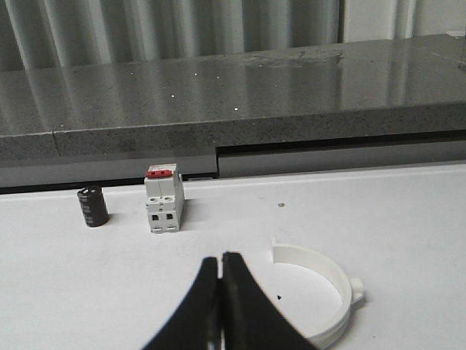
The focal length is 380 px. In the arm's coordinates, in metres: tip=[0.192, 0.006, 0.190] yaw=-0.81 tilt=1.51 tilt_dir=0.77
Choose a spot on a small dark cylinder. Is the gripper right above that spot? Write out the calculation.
Small dark cylinder: pixel (91, 198)
Where the gripper would land: below the image
Offset right in the image ≈ -0.177 m
Offset up in the image ≈ 0.335 m
Image right, in the arm's axes = (cos(yaw), sin(yaw)) = (cos(-0.81), sin(-0.81)) = (0.689, -0.724)
Image up, in the arm's axes = (-sin(yaw), cos(yaw)) = (0.724, 0.689)
Move = offset right × image right + offset up × image up = -0.177 × (0.689, -0.724) + 0.335 × (0.724, 0.689) = (0.121, 0.359) m
New position = tip + move = (0.192, 0.006) + (0.121, 0.359) = (0.313, 0.365) m
Distance to move = √(0.121² + 0.359²) = 0.379 m
Lined up (within 0.02 m)? 0.379 ≥ 0.02, so no
